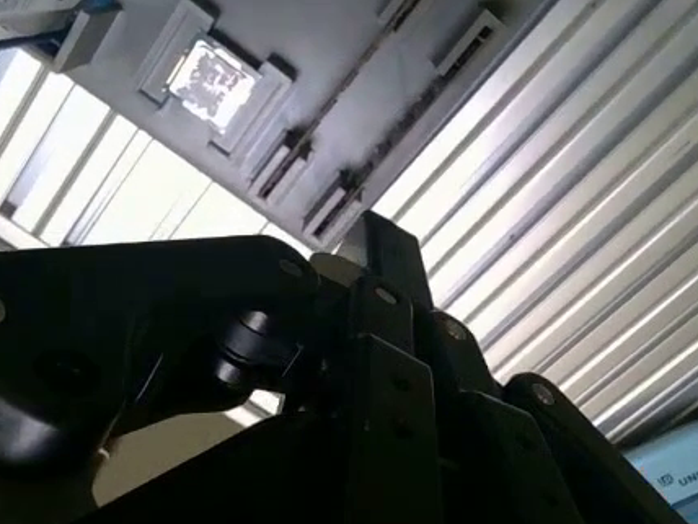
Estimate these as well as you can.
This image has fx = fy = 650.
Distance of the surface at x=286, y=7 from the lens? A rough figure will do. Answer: 314 millimetres.
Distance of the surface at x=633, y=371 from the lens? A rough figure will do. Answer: 410 millimetres.
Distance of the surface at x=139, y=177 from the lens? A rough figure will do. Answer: 364 millimetres.
